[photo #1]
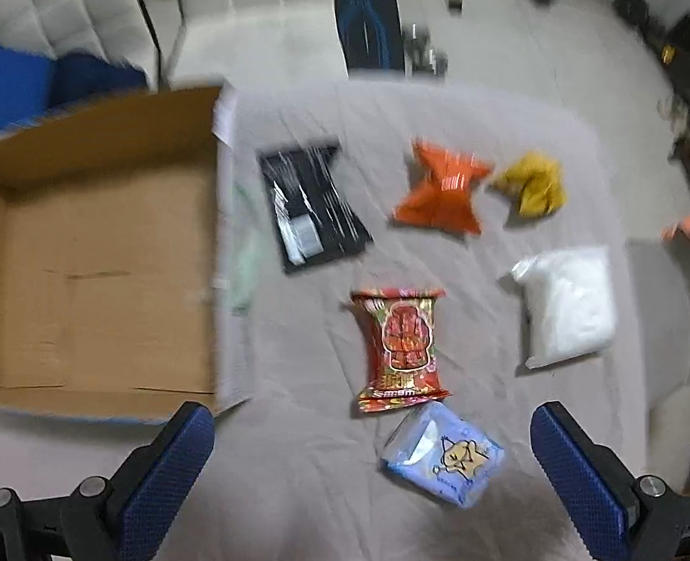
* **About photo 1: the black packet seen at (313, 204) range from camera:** 351 mm
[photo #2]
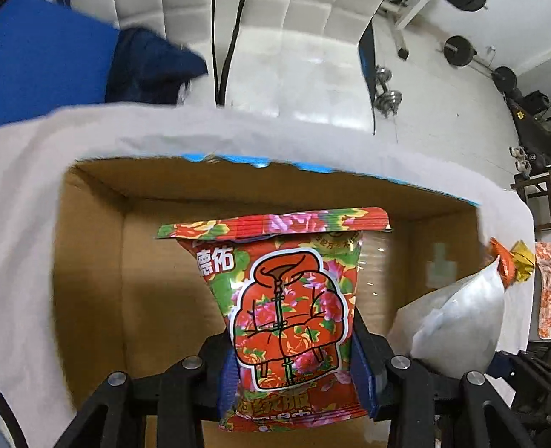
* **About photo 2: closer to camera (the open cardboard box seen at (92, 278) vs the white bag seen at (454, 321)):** the white bag
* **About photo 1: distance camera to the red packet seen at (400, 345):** 316 mm
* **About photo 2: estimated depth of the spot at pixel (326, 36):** 658 mm
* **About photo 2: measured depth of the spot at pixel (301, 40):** 643 mm
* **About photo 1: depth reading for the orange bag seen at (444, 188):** 325 mm
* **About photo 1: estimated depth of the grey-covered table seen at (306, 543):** 290 mm
